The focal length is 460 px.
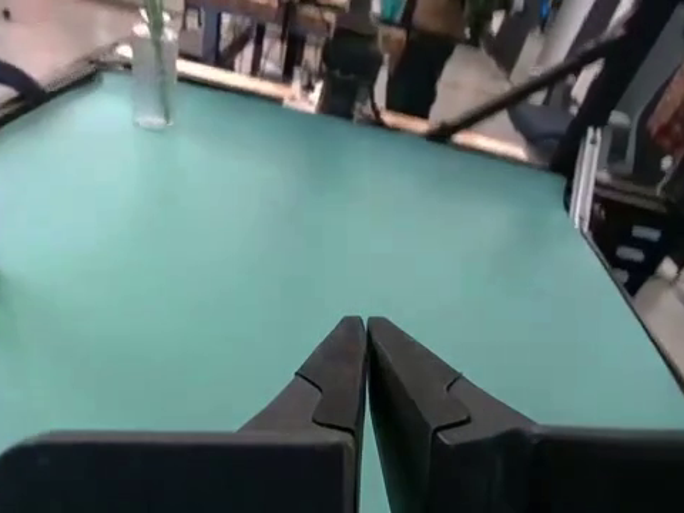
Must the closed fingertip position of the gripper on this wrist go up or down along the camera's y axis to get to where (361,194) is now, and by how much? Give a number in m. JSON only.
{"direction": "up", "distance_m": 0.096}

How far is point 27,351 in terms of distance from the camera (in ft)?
0.979

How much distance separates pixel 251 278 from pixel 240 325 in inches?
2.30

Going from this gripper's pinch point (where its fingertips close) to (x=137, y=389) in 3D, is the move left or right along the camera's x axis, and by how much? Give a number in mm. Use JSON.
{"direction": "left", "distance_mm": 141}

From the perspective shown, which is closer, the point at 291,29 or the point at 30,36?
the point at 291,29

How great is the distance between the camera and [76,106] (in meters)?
0.585

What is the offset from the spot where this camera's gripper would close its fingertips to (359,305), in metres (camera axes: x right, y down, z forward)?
(0.009, 0.024, 0.303)

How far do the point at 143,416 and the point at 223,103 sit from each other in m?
0.533

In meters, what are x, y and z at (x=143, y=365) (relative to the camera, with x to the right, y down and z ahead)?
(-0.137, 0.075, 0.312)

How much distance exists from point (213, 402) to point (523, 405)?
0.779 ft

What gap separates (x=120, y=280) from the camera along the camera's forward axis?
37.0 cm

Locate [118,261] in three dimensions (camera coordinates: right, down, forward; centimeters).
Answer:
(-19.0, 0.4, 38.6)

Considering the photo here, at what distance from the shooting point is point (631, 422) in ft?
1.245

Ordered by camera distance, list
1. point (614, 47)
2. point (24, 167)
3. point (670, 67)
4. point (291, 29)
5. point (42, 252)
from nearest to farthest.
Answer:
point (42, 252)
point (24, 167)
point (614, 47)
point (291, 29)
point (670, 67)

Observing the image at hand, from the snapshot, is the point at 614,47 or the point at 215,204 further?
the point at 614,47

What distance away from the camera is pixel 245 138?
2.029 feet

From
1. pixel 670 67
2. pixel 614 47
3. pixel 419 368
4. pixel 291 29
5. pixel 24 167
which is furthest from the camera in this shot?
pixel 670 67

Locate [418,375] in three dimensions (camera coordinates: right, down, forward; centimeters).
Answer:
(1.2, 1.9, 7.5)

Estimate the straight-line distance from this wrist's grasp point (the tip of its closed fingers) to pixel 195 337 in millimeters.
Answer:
263

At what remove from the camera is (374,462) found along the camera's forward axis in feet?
0.967

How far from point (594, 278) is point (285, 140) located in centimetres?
42.8

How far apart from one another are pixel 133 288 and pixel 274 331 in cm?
11.9

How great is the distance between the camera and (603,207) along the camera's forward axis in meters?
0.748

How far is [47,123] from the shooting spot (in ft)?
1.760

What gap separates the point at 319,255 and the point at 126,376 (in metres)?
0.213

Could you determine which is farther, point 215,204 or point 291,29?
point 291,29

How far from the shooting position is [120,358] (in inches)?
12.27
